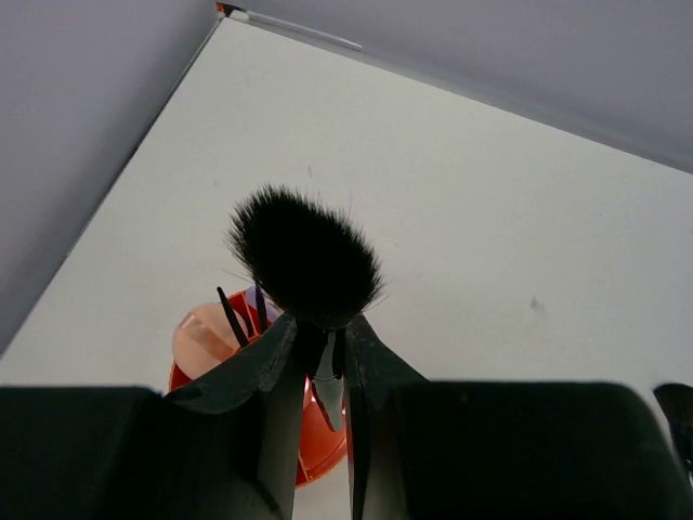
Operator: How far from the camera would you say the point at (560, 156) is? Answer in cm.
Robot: 53.6 centimeters or so.
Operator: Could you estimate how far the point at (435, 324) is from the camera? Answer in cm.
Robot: Estimated at 43.4 centimeters.
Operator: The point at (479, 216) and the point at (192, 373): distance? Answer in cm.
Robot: Approximately 35.2 centimeters.
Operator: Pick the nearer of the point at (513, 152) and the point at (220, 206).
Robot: The closer one is the point at (220, 206).
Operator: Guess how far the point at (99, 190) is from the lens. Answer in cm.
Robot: 46.4 centimeters from the camera.
